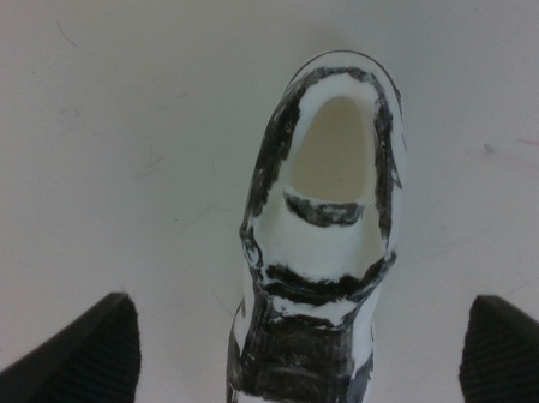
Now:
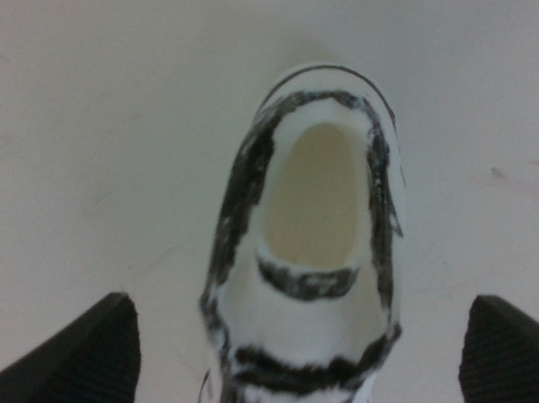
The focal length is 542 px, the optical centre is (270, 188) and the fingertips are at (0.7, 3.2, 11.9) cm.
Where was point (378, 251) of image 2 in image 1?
[381, 197]
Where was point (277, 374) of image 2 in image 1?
[298, 288]
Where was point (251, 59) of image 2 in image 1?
[280, 47]
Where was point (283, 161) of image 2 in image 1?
[306, 128]
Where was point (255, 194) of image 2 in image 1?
[283, 151]
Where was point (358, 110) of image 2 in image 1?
[367, 83]
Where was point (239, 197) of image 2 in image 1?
[271, 153]
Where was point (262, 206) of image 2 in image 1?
[289, 162]
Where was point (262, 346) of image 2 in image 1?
[287, 264]
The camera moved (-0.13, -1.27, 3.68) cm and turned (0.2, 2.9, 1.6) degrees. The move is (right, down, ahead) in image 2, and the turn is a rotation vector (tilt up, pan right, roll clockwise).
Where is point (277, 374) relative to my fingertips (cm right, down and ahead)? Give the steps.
Same point in image 1: (298, 288)
Lens distortion: small
Corrected for the turn = (298, 288) rotated by (-0.2, -2.9, -1.6) degrees = (273, 289)
Shift in y = 289 - 374 = -85 px
Pixels from centre = 289 - 188 = 101 px
Depth = (focal length * move down - pixels from centre * move ahead) / shift = (542 * (-1.27) - 101 * 3.68) / (-85) = (-688.34 - 371.68) / (-85) = -1060.02 / (-85) = 12.5 cm
Right of the camera = (x - centre x) * depth / focal length = (277 - 270) * 12.5 / 542 = 0.2 cm
Down from the camera = (y - centre y) * depth / focal length = (374 - 188) * 12.5 / 542 = 4.3 cm
Offset = (right, down, depth) - fingertips = (0.2, 4.3, 12.5) - (0.7, 3.2, 11.9) = (-0.5, 1.1, 0.6) cm
Would the fingertips close on that exact spot? maybe
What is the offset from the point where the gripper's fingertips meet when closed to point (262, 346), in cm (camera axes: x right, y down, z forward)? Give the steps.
Same point in image 1: (287, 264)
Lens distortion: small
Corrected for the turn = (287, 264) rotated by (-0.2, -2.9, -1.6) degrees = (262, 266)
Shift in y = 266 - 346 = -80 px
Pixels from centre = 266 - 188 = 78 px
Depth = (focal length * move down - pixels from centre * move ahead) / shift = (542 * (-1.27) - 78 * 3.68) / (-80) = (-688.34 - 287.04) / (-80) = -975.38 / (-80) = 12.2 cm
Right of the camera = (x - centre x) * depth / focal length = (262 - 270) * 12.2 / 542 = -0.2 cm
Down from the camera = (y - centre y) * depth / focal length = (346 - 188) * 12.2 / 542 = 3.6 cm
Offset = (right, down, depth) - fingertips = (-0.2, 3.6, 12.2) - (0.7, 3.2, 11.9) = (-0.9, 0.4, 0.3) cm
Would the fingertips close on that exact spot? yes
